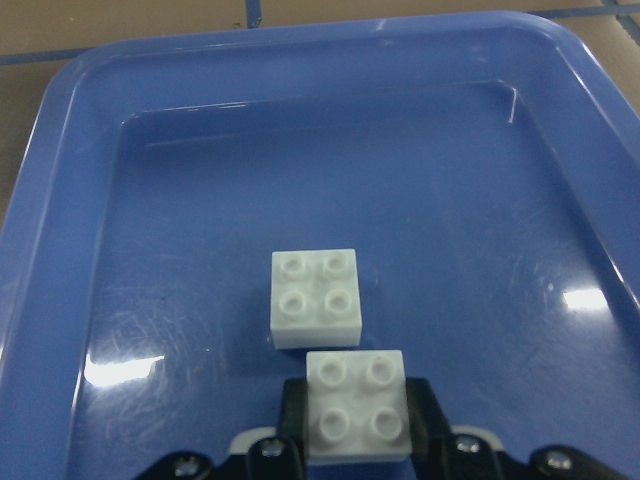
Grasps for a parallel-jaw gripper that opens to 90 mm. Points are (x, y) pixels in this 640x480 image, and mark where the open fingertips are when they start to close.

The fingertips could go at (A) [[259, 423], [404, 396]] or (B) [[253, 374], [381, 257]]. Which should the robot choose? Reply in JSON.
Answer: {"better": "B", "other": "misses"}

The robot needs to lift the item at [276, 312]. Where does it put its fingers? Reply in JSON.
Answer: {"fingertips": [[248, 307], [383, 304]]}

